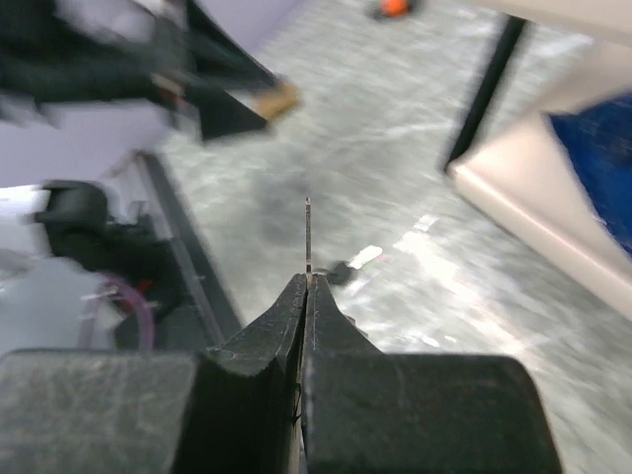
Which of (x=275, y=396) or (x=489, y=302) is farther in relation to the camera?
(x=489, y=302)

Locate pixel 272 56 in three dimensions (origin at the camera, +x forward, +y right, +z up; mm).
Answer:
(662, -87, 305)

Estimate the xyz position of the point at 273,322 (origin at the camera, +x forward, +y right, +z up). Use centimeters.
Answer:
(9.6, -1.2, -2.2)

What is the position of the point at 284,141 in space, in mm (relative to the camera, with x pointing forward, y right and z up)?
(526, -52, 126)

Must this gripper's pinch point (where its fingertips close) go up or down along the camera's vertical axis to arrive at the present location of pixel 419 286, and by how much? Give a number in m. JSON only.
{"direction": "down", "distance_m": 0.026}

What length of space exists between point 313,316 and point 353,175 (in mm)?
347

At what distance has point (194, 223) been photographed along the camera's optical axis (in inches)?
21.26

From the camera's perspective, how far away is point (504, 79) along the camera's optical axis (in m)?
0.312

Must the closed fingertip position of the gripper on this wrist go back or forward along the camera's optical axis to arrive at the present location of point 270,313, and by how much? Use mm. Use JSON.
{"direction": "back", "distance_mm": 47}

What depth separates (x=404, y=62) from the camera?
48.5 cm

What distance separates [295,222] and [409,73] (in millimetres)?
229

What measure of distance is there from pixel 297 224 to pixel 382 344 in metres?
0.173

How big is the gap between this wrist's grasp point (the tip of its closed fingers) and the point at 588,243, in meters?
0.214

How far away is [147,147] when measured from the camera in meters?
0.731

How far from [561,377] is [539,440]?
276mm

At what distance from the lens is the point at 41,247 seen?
421 mm

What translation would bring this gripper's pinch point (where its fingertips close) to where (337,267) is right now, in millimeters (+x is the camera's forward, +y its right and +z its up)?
(232, 19, -13)

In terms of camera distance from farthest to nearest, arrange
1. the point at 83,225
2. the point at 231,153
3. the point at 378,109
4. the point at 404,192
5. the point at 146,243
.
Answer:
the point at 231,153, the point at 146,243, the point at 378,109, the point at 83,225, the point at 404,192

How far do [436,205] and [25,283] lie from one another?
739mm

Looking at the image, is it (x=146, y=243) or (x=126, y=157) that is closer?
(x=146, y=243)

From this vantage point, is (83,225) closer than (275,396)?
No

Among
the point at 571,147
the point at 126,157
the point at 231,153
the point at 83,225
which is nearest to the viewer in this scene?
the point at 571,147

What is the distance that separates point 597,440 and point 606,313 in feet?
0.263

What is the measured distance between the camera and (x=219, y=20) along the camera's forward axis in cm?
66.6

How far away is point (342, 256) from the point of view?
38.8 cm

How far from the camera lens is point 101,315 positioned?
0.531 m

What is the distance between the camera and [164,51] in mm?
299
